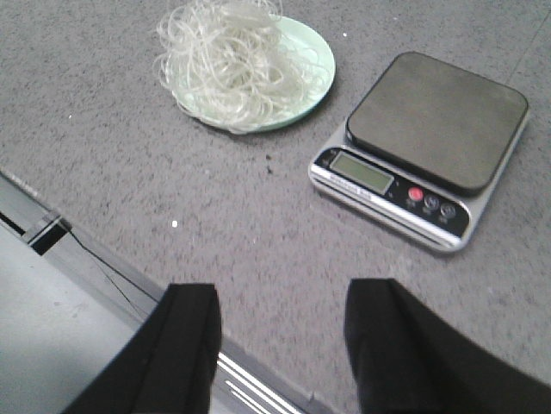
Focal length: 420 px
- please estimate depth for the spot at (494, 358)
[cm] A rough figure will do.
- approx. 8cm
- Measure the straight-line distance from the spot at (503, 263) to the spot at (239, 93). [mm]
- approx. 277mm
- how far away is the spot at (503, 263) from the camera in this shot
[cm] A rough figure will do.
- approx. 36cm
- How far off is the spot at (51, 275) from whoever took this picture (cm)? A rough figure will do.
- approx. 132cm
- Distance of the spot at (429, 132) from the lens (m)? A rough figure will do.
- approx. 0.39m
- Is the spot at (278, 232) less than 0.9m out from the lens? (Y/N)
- Y
